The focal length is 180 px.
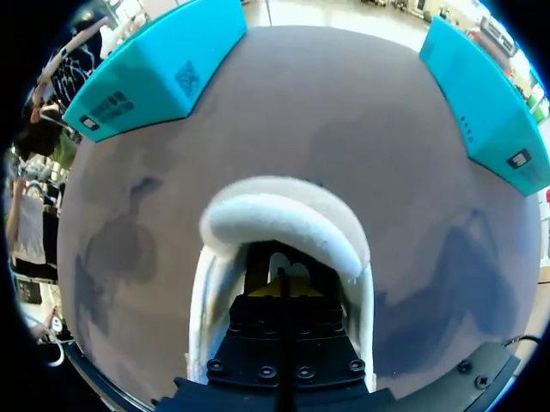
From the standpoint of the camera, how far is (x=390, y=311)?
0.438 ft

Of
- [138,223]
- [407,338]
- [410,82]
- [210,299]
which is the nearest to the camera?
[210,299]

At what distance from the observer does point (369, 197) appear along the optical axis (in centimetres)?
15.7

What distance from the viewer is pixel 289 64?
0.20m

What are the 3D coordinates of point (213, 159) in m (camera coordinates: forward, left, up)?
(0.177, 0.079, 0.056)

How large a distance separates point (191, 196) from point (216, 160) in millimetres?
46

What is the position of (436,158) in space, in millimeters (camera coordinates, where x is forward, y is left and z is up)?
(161, -186, 66)

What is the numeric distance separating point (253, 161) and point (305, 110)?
8.5 cm

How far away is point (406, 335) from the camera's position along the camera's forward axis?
0.409 ft

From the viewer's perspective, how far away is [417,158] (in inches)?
6.38

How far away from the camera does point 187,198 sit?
17.0 cm

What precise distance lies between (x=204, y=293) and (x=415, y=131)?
260 mm

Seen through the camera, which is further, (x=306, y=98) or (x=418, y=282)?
(x=306, y=98)

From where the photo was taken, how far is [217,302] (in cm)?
7.7

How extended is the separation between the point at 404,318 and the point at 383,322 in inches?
0.98

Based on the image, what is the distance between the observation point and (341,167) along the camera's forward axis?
165 millimetres

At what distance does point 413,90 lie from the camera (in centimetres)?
18.5

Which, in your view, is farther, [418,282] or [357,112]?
[357,112]

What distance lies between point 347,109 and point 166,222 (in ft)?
0.80

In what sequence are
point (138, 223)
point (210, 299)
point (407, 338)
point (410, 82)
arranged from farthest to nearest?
point (410, 82), point (138, 223), point (407, 338), point (210, 299)

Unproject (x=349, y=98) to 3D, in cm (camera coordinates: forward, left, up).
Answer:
(18.4, -7.7, 14.0)

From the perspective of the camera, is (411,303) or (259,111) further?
(259,111)

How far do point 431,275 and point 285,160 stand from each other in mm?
196
